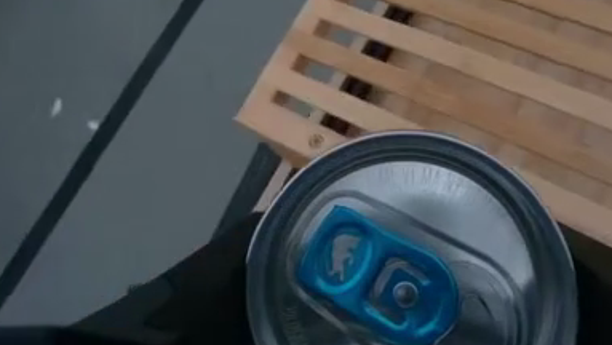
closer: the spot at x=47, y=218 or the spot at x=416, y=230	the spot at x=416, y=230
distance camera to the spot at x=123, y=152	1533mm
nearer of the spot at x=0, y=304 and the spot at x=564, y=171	the spot at x=564, y=171
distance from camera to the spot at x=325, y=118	308mm
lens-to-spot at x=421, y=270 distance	74mm
